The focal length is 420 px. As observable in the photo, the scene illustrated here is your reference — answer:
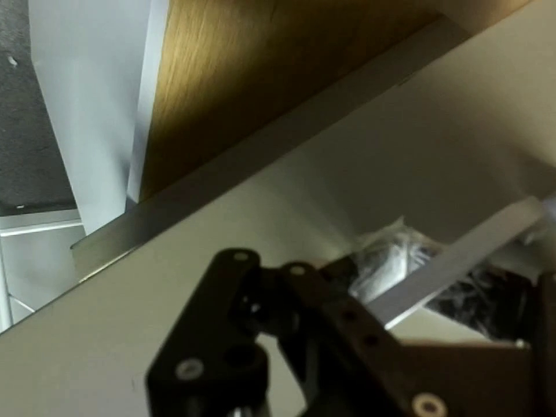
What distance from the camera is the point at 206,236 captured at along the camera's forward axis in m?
0.20

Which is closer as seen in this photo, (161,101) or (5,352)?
(5,352)

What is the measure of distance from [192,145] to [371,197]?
0.678 ft

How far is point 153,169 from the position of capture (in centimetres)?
36.7

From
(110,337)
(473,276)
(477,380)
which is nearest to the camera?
(477,380)

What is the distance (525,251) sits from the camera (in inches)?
6.41

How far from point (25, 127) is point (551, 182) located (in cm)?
138.3

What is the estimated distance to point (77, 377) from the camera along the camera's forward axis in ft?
0.58

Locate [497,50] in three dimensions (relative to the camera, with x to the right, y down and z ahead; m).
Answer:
(0.118, -0.085, 0.219)

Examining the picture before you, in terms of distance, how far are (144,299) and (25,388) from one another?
5.6cm

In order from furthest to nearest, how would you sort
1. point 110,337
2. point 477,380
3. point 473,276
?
point 110,337
point 473,276
point 477,380

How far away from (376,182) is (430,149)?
32 mm

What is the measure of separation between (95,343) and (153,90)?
194 mm

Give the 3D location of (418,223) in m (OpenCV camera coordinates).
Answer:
(0.062, 0.007, 0.184)

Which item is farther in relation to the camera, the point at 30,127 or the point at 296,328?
the point at 30,127

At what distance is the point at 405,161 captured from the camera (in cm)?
20.0

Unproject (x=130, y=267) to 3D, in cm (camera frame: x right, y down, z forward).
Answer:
(-6.6, 2.6, 19.6)

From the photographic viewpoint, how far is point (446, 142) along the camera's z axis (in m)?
0.20

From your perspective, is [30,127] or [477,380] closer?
[477,380]

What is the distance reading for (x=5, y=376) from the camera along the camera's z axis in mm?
183

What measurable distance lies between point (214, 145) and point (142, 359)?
0.23m

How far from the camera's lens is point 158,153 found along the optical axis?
1.167 ft

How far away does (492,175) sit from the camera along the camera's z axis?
0.612 feet
